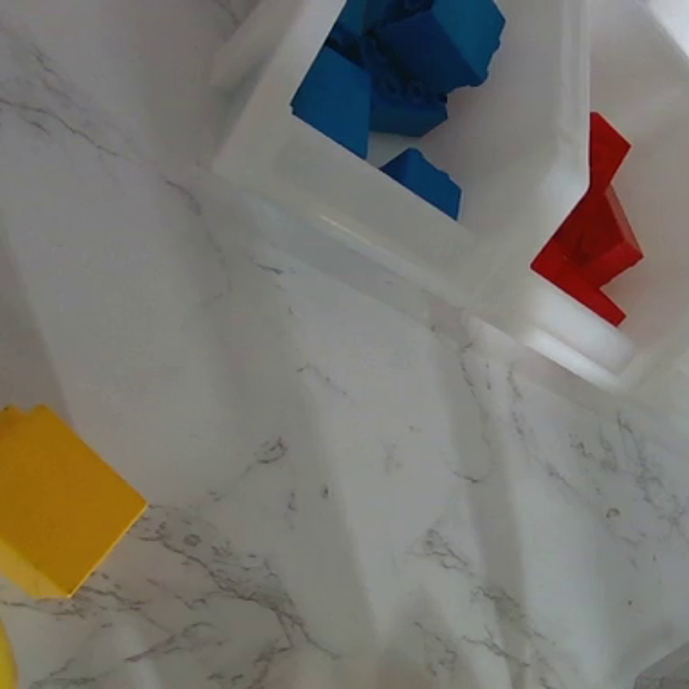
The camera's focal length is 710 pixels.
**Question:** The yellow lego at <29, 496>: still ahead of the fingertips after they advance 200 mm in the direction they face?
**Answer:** no

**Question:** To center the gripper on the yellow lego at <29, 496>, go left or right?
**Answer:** left

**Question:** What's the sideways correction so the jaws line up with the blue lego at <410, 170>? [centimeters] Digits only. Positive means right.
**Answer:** 1.6

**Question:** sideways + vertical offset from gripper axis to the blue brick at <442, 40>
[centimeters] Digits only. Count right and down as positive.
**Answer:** 2.8, -7.0

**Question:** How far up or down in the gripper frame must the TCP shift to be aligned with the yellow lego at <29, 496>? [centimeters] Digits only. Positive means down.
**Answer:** 2.5

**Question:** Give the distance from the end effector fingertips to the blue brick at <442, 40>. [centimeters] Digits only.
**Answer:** 26.4

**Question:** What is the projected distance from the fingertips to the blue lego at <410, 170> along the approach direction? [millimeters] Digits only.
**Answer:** 227

